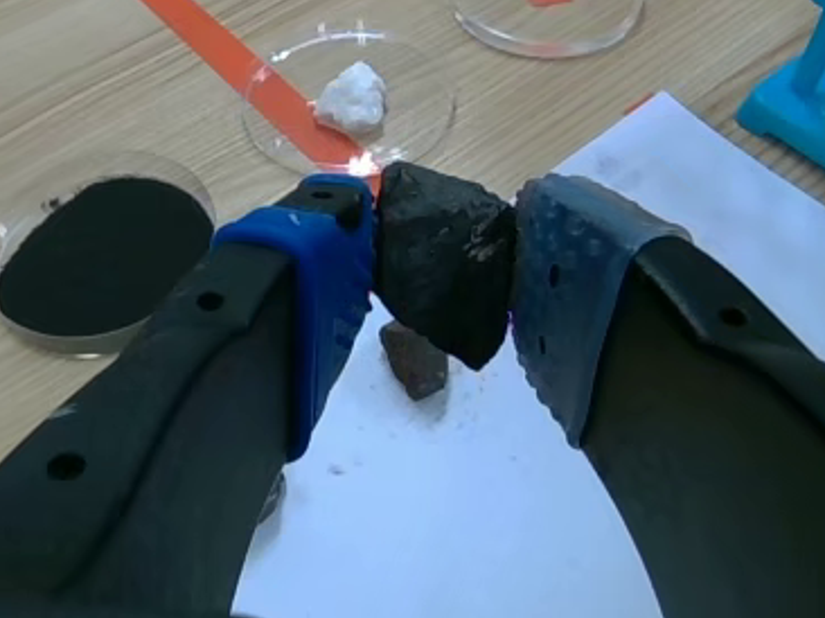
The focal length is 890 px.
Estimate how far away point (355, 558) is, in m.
0.254
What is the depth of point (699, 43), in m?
0.392
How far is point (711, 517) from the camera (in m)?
0.096
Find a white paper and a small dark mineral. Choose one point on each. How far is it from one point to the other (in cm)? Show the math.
White paper: pixel (449, 576), depth ≈ 25.0 cm
Small dark mineral: pixel (442, 235), depth ≈ 13.8 cm
Gap across the image ≈ 10.1 cm
Depth gap = 25.0 - 13.8 = 11.2 cm
Total distance = √(gap across the image² + depth gap²) = √(10.1² + 11.2²) = 15.1 cm
